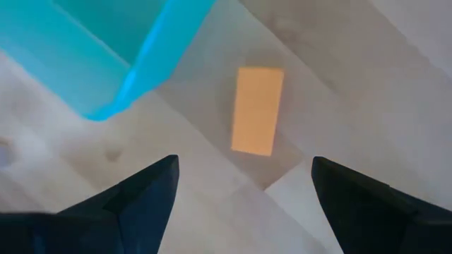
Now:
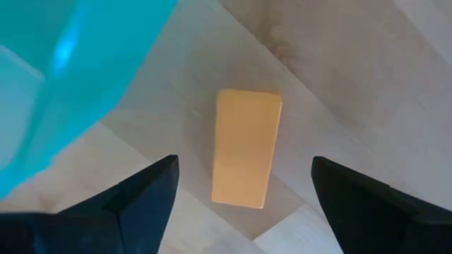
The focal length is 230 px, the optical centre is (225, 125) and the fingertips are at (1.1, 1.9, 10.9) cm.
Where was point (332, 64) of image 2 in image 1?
[323, 46]
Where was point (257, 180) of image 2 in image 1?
[265, 132]
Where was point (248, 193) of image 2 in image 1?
[259, 142]
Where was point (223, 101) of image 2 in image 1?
[241, 76]
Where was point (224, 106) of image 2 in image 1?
[242, 80]
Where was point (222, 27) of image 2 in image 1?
[243, 21]
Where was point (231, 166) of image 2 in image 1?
[245, 120]
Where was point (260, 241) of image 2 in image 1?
[270, 191]
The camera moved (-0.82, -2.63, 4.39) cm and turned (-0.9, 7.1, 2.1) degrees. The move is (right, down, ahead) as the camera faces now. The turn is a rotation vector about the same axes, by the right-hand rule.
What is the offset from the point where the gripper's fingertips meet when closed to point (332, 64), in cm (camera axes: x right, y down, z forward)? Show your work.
Match in image 1: (323, 46)
Lens distortion: small
Corrected for the turn = (323, 46) rotated by (0.9, -7.1, -2.1) degrees = (288, 42)
Parallax in x = 288 − 332 = -44 px
Pixels from centre = 288 − 225 = 63 px
Depth = (focal length × move right − pixels from centre × move ahead) / parallax = (230 × (-0.82) − 63 × 4.39) / (-44) = (-188.6 − 276.57) / (-44) = -465.17 / (-44) = 10.6 cm
Right of the camera = (x − centre x) × depth / focal length = (332 − 225) × 10.6 / 230 = 4.9 cm
Down from the camera = (y − centre y) × depth / focal length = (64 − 125) × 10.6 / 230 = -2.8 cm
Offset = (right, down, depth) − fingertips = (4.9, -2.8, 10.6) − (1.1, 1.9, 10.9) = (3.8, -4.7, -0.3) cm
Between the fingers? no
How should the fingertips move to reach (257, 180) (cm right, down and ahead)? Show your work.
Match in image 1: (265, 132)
Lens distortion: small
Corrected for the turn = (265, 132) rotated by (0.9, -7.1, -2.1) degrees = (236, 127)
Parallax in y = 127 − 180 = -53 px
Pixels from centre = 127 − 125 = 2 px
Depth = (focal length × move down − pixels from centre × move ahead) / parallax = (230 × (-2.63) − 2 × 4.39) / (-53) = (-604.9 − 8.78) / (-53) = -613.68 / (-53) = 11.6 cm
Right of the camera = (x − centre x) × depth / focal length = (257 − 225) × 11.6 / 230 = 1.6 cm
Down from the camera = (y − centre y) × depth / focal length = (180 − 125) × 11.6 / 230 = 2.8 cm
Offset = (right, down, depth) − fingertips = (1.6, 2.8, 11.6) − (1.1, 1.9, 10.9) = (0.5, 0.9, 0.7) cm
Between the fingers? maybe
